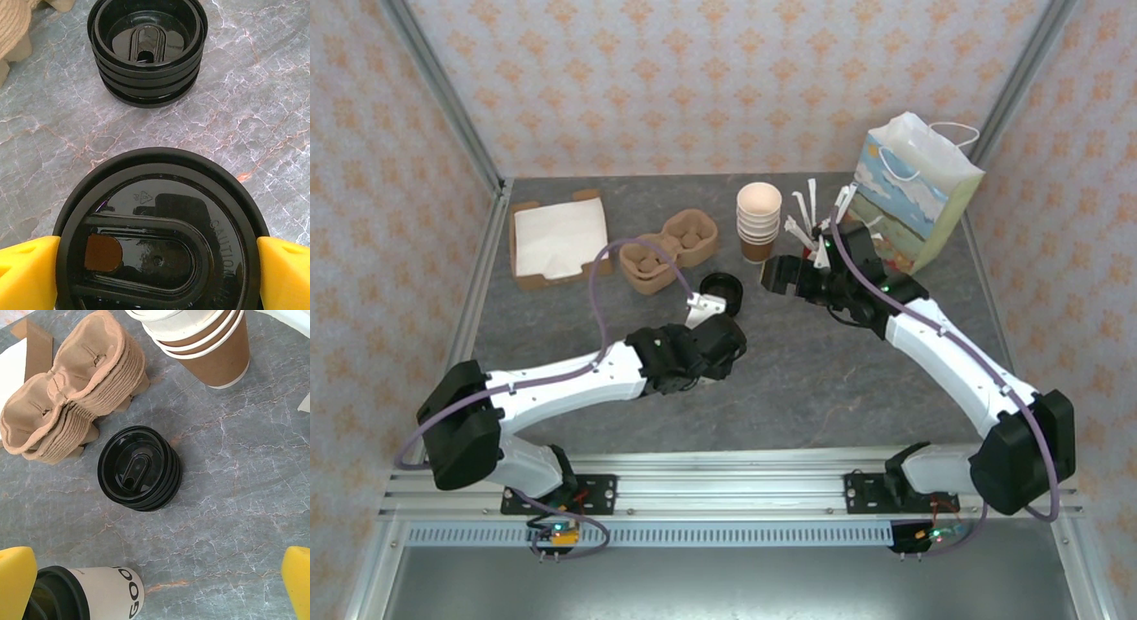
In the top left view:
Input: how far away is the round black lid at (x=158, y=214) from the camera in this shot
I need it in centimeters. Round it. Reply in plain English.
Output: Along the camera's viewing axis, the round black lid at (x=158, y=214) is 9 cm out.
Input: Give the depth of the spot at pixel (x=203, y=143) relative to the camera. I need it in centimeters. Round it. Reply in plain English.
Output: From where the picture was taken, the spot at pixel (x=203, y=143) is about 23 cm away.
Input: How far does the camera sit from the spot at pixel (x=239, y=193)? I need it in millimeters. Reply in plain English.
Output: Measured from the camera, the spot at pixel (x=239, y=193) is 95 mm away.
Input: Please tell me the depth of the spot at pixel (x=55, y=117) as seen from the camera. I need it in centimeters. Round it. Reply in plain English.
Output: The camera is separated from the spot at pixel (x=55, y=117) by 24 cm.
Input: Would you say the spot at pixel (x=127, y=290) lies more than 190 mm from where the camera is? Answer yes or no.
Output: no
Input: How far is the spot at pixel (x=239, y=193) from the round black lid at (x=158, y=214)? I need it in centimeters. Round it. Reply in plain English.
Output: Measured in 3D, the distance from the spot at pixel (x=239, y=193) to the round black lid at (x=158, y=214) is 3 cm.
